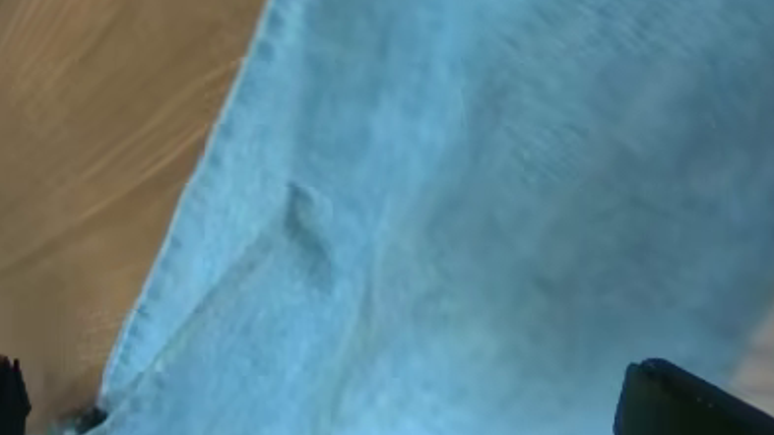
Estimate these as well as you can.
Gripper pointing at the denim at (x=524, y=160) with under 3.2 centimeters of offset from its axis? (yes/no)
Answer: no
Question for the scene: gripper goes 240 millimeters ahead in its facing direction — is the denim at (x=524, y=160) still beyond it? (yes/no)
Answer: no
